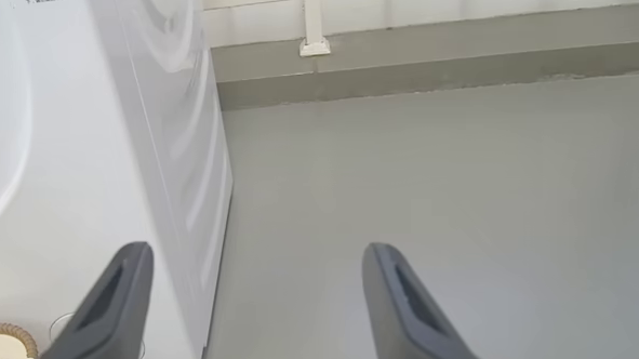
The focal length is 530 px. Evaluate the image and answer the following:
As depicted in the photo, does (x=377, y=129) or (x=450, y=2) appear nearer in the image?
(x=377, y=129)

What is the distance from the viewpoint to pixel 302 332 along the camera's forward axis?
63.4 cm

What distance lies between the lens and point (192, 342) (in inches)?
21.93

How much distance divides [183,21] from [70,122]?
9.70 inches

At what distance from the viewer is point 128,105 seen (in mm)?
407

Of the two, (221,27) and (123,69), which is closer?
(123,69)

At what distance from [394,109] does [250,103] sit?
0.29 meters

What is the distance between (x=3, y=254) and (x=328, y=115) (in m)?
0.72

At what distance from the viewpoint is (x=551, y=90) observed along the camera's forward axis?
1083mm

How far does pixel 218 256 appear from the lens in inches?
28.17

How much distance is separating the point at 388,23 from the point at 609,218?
2.173 feet

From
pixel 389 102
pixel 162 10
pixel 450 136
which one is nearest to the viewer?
pixel 162 10

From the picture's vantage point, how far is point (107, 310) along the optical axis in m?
0.08

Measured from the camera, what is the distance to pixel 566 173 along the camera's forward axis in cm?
85.5

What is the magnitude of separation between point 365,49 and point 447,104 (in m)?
0.21

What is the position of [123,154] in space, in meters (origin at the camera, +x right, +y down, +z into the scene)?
(-0.158, -0.021, 0.412)

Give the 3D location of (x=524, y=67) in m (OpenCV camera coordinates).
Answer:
(0.396, -0.220, 1.103)

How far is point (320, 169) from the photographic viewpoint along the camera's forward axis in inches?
36.03

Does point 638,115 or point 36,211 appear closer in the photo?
point 36,211

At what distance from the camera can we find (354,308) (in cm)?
65.8

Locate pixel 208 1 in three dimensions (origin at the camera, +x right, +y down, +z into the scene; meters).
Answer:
(-0.227, -0.364, 1.057)

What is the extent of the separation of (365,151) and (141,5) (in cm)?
56.5

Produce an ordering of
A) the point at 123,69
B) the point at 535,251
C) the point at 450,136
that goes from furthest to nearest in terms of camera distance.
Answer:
the point at 450,136 → the point at 535,251 → the point at 123,69
